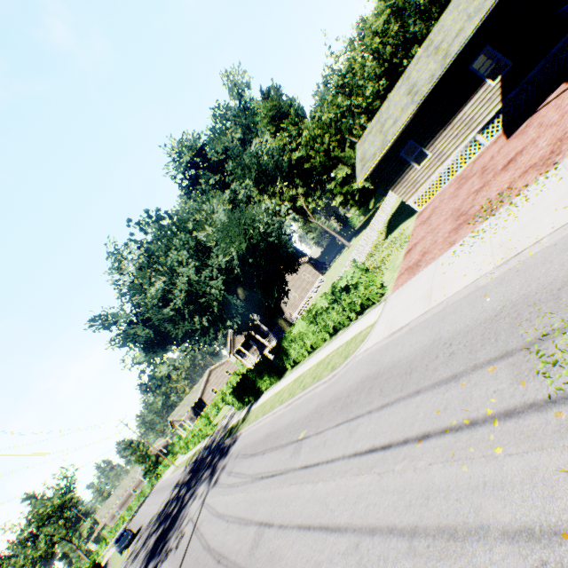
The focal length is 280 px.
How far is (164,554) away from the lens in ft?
52.2

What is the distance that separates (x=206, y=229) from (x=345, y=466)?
16570 millimetres

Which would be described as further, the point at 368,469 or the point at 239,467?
the point at 239,467

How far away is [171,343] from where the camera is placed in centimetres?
1903

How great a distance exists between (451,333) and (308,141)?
41.1 metres

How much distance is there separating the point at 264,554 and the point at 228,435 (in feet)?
59.2

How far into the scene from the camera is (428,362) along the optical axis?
6.81 meters

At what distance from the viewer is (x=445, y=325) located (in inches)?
286

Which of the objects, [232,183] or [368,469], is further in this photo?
[232,183]

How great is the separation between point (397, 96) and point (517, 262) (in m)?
17.7

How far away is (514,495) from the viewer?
3.47 metres

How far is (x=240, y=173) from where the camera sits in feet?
155

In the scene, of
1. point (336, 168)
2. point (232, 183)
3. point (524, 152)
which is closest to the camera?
point (524, 152)

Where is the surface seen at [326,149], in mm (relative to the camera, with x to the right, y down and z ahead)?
(6165, -19662, 41531)

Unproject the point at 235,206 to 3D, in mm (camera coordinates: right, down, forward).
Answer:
(-9117, -14637, 53531)

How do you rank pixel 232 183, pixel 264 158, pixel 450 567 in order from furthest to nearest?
1. pixel 232 183
2. pixel 264 158
3. pixel 450 567

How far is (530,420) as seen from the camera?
3910mm

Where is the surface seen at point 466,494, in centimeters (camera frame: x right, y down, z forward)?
(255, 294, 396)

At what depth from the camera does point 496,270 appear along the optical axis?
6.94 metres

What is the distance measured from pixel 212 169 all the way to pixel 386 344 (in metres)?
58.4

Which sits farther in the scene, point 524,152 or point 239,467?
point 239,467

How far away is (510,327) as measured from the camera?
533 centimetres

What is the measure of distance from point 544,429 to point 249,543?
338 inches
